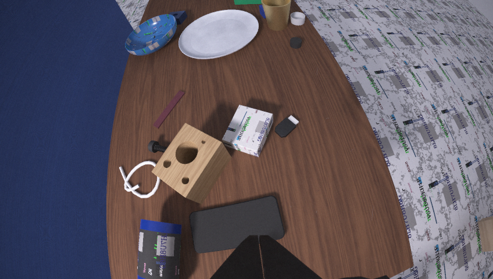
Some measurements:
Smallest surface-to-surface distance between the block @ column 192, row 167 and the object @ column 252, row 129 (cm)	1.3
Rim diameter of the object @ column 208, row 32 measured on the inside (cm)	21.5
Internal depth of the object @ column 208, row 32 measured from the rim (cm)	1.4
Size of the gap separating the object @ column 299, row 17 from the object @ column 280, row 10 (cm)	0.9
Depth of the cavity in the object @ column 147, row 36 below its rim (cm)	4.8
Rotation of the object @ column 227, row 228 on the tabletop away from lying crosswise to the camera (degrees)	12
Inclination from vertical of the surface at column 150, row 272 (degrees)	78
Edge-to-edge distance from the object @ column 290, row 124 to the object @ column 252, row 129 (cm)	0.8
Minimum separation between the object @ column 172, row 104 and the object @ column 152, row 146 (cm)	3.4
